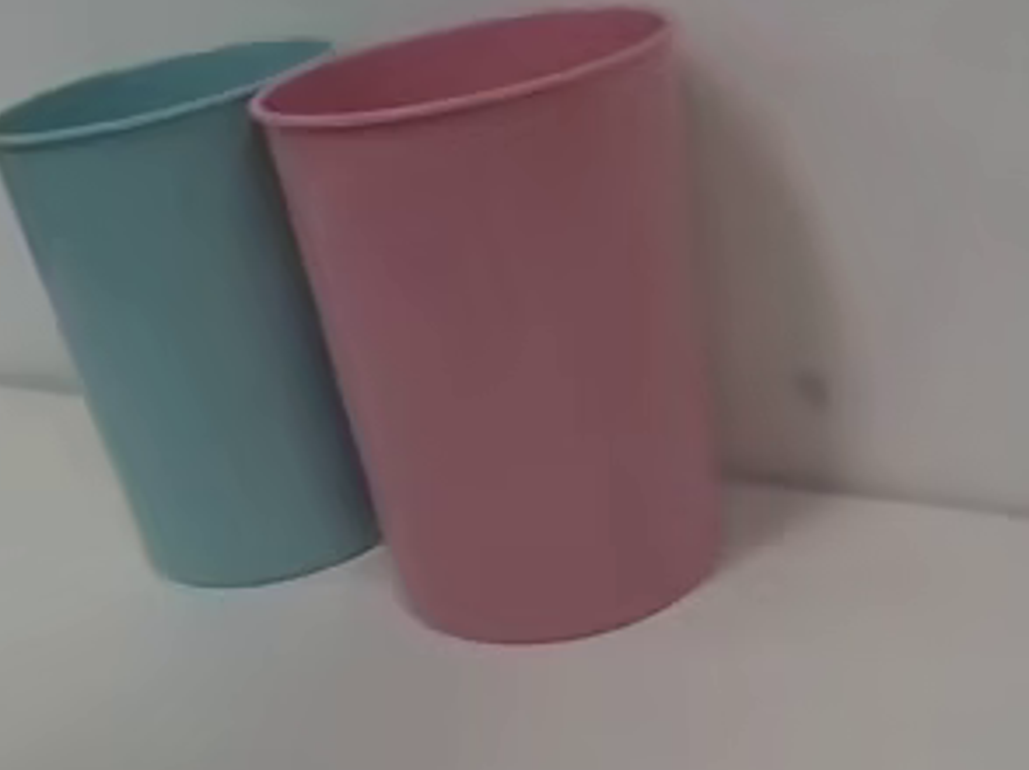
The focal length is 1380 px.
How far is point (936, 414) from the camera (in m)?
0.590
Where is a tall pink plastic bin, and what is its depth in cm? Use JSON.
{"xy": [502, 278], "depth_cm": 49.0}
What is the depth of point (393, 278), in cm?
49.8
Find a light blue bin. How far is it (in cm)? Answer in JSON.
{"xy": [162, 239], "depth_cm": 57.1}
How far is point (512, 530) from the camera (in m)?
0.545
